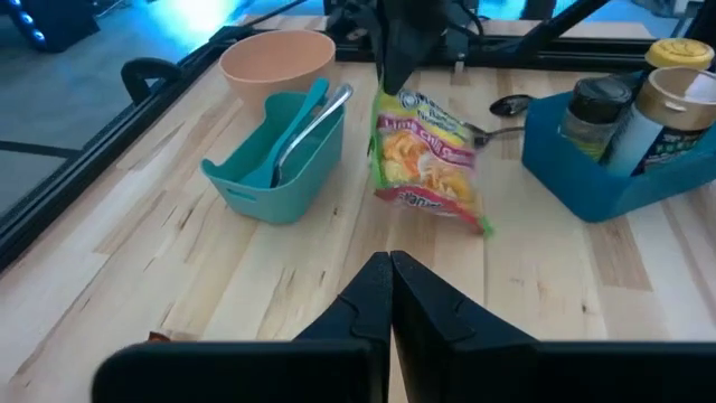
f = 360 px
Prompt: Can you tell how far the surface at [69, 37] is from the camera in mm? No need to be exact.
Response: That's 3013 millimeters.

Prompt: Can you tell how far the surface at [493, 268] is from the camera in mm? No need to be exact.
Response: That's 317 millimeters.

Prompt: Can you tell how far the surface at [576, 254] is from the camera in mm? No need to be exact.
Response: That's 321 millimeters.

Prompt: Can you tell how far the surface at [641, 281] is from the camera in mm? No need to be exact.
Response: That's 300 millimeters.

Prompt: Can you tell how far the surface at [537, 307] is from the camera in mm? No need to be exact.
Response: That's 291 millimeters.

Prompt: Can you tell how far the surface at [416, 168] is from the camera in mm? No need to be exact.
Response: That's 303 millimeters.

